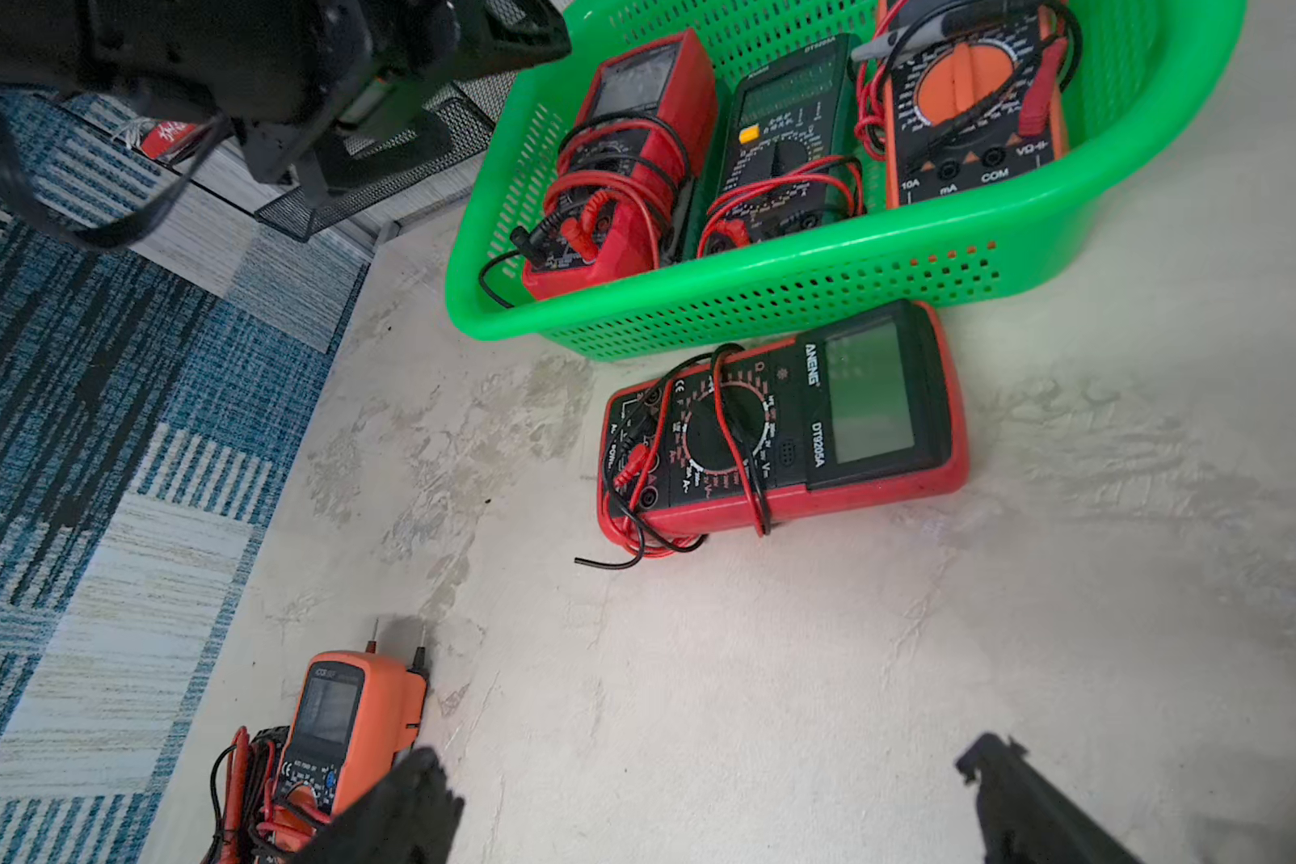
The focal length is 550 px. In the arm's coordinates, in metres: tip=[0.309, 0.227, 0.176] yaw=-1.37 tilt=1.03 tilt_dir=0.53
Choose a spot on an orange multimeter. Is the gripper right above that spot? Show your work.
Orange multimeter: at (338, 723)
Going straight down, the gripper lands at: (902, 783)
Offset right in the picture ≈ -0.329 m
Offset up in the picture ≈ 0.028 m
Picture right, in the arm's axes = (cos(yaw), sin(yaw)) = (cos(-1.37), sin(-1.37)) = (0.199, -0.980)
Picture up, in the arm's axes = (-sin(yaw), cos(yaw)) = (0.980, 0.199)
Move = offset right × picture right + offset up × picture up = -0.329 × (0.199, -0.980) + 0.028 × (0.980, 0.199) = (-0.038, 0.328) m
Target = tip + move = (0.309, 0.227) + (-0.038, 0.328) = (0.271, 0.555) m
Distance to move = √((-0.038)² + 0.328²) = 0.330 m
Lined up (within 0.02 m)? 0.330 ≥ 0.02, so no
